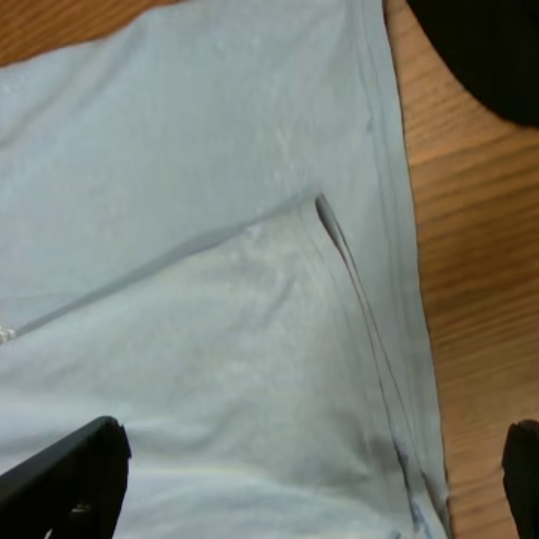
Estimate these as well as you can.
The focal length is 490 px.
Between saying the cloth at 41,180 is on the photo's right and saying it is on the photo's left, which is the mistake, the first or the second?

The first

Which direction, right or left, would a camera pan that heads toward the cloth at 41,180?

Left

